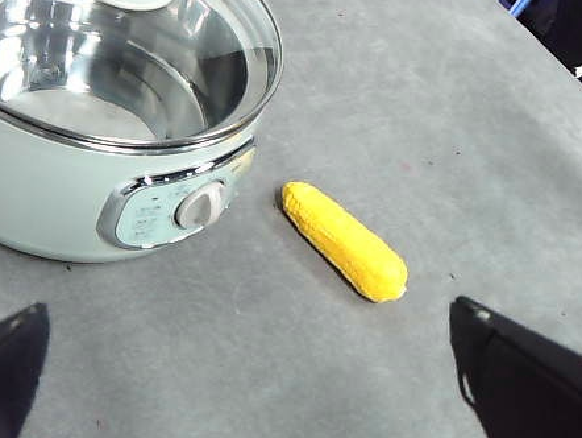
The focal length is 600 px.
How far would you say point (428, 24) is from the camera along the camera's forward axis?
0.864m

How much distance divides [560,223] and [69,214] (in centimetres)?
54.9

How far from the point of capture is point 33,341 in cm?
11.9

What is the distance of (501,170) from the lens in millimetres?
711

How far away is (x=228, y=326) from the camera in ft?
1.462

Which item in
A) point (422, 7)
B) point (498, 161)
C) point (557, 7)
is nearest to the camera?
point (498, 161)

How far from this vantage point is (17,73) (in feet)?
1.510

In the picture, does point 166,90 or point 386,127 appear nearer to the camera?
point 166,90

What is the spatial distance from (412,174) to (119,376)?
37.9 centimetres

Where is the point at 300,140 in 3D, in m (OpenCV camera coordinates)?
(0.010, -0.080, 0.605)

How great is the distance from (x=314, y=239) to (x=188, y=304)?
0.422ft

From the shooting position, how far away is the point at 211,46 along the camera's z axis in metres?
0.472

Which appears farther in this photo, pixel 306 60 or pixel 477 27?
pixel 477 27

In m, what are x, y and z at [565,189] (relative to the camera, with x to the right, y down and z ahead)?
(0.327, -0.036, 0.742)

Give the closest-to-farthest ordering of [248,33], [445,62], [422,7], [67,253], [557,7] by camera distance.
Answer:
1. [67,253]
2. [248,33]
3. [445,62]
4. [422,7]
5. [557,7]

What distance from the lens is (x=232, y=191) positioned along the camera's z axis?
40.8 centimetres

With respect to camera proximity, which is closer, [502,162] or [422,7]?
[502,162]

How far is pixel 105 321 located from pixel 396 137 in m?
0.392

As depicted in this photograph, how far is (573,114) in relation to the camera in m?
0.867

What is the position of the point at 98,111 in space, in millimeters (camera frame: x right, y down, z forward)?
(-165, -92, 500)

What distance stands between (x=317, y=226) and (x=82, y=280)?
0.198 meters

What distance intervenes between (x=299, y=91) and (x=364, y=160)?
105mm

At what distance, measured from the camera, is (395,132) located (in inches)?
26.60
